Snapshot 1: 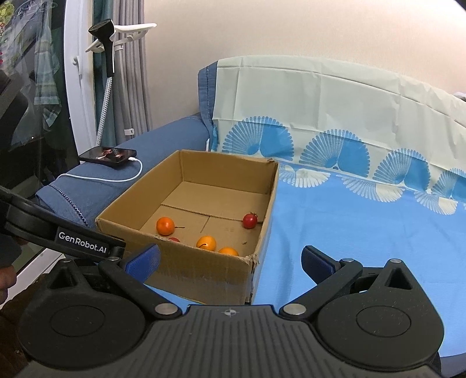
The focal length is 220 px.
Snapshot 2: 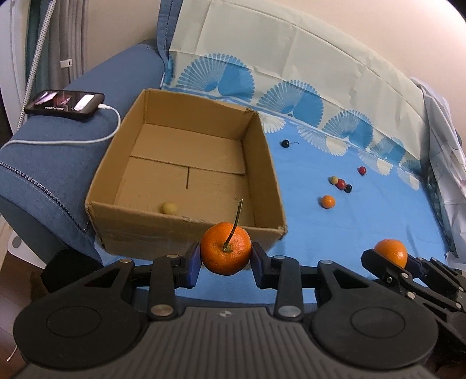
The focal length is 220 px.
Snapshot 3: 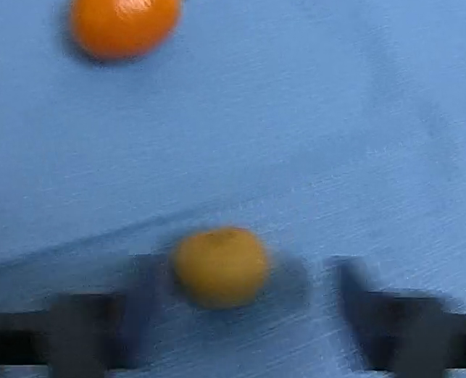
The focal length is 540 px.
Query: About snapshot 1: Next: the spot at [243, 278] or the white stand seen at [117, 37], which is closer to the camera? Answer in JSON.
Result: {"estimate": "spot at [243, 278]"}
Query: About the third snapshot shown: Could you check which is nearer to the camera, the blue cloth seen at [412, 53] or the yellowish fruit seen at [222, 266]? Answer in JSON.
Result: {"estimate": "yellowish fruit"}
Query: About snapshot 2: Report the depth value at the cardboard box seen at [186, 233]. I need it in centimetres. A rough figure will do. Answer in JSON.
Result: {"estimate_cm": 28}
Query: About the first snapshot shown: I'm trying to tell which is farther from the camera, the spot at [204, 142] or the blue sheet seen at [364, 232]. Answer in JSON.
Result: {"estimate": "spot at [204, 142]"}
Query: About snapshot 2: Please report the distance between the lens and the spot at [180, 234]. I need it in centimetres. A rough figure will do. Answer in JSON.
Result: {"estimate_cm": 28}
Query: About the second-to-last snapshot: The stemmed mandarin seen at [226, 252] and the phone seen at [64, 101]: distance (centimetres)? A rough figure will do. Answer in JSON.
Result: {"estimate_cm": 38}
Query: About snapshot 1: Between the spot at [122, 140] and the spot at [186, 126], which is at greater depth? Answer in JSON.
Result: {"estimate": "spot at [122, 140]"}
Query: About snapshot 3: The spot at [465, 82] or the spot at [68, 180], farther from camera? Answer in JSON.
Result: {"estimate": "spot at [465, 82]"}
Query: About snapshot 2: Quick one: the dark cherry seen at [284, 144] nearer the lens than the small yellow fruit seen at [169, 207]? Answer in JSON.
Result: {"estimate": false}
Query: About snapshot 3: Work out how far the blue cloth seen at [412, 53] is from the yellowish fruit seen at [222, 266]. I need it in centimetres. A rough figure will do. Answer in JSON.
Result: {"estimate_cm": 13}
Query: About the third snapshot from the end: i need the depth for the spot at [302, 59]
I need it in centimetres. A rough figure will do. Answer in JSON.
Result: {"estimate_cm": 65}
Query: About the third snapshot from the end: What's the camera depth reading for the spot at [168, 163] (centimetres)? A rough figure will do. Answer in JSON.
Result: {"estimate_cm": 55}
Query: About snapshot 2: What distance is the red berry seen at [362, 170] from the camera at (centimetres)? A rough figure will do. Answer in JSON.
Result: {"estimate_cm": 70}
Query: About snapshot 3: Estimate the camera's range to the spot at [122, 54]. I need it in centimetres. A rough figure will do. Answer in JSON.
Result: {"estimate_cm": 18}
